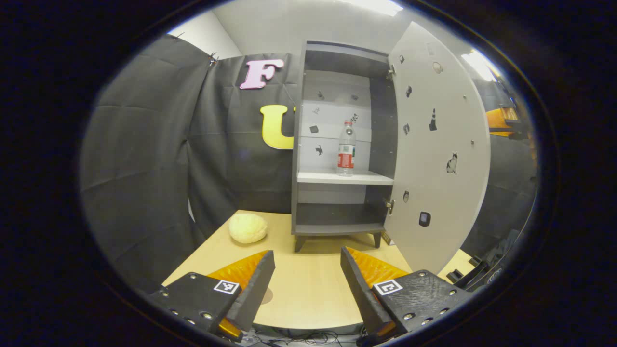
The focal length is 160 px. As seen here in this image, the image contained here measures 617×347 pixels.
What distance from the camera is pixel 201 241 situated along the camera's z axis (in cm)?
88.0

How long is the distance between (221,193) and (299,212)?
1.914 feet

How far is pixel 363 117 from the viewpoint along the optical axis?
741 mm

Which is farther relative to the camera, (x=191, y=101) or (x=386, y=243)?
(x=191, y=101)

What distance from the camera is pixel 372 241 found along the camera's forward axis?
62.4 cm

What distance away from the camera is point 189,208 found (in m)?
0.826

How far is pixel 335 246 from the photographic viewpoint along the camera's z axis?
60.7 cm

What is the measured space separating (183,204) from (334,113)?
3.610 feet

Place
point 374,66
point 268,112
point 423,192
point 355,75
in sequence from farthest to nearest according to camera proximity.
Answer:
point 268,112
point 355,75
point 374,66
point 423,192

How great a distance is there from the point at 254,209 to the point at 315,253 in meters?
0.561

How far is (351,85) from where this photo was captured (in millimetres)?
703

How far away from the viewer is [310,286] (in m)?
0.368

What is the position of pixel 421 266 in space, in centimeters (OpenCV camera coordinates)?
(30.5, 27.5, 25.7)

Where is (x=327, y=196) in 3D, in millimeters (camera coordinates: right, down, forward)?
(104, 123, 793)

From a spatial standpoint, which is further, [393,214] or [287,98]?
[287,98]

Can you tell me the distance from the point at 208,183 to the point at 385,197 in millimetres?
1017

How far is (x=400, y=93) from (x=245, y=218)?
2.773 ft

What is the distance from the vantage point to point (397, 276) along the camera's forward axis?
76 millimetres

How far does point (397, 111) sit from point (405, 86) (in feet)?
0.395

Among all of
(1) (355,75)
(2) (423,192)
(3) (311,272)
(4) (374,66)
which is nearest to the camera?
(2) (423,192)

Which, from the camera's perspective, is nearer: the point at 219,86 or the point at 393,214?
the point at 393,214

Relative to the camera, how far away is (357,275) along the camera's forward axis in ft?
0.290

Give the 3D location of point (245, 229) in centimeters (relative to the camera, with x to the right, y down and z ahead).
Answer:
(-26.0, 25.0, 56.8)
